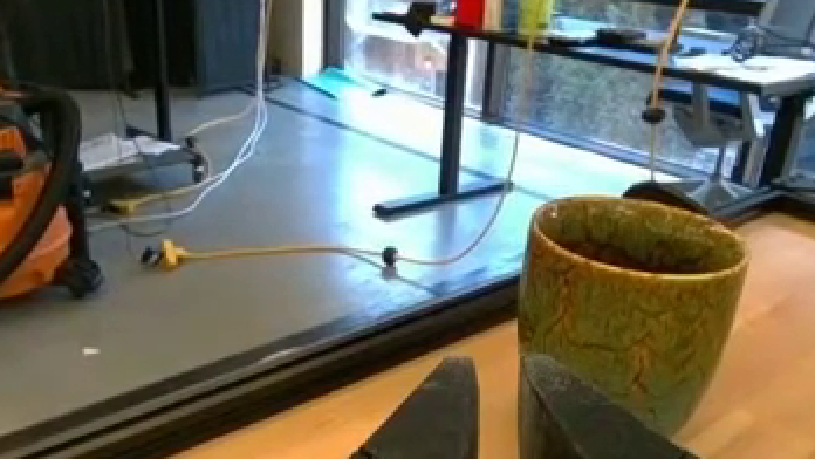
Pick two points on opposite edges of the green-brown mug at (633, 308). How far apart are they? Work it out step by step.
Actual size ≈ 9.4 cm
Edges: (522, 271), (724, 339)
Size in pixels = sqrt((724 - 522)^2 + (339 - 271)^2) = 213 px
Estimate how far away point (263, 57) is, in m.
4.94
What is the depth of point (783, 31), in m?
2.95
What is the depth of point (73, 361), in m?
2.07
